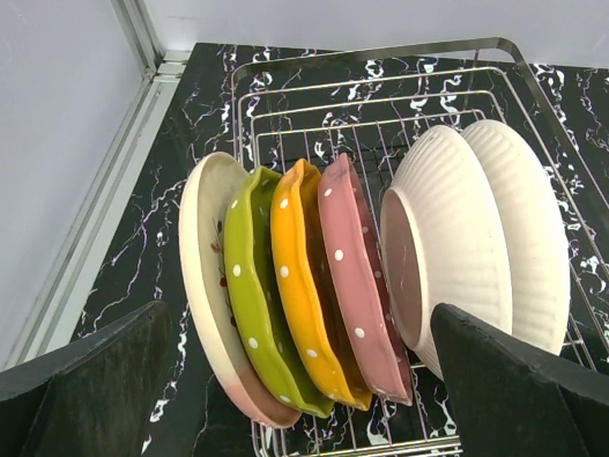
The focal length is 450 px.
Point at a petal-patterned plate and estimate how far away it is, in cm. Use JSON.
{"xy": [299, 255], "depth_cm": 26.4}
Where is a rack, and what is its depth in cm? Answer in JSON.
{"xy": [369, 118], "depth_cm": 58.4}
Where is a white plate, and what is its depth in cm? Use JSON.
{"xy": [514, 172], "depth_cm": 26.8}
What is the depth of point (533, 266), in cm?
25.6
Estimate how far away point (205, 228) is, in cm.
26.6
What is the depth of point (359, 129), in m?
0.576
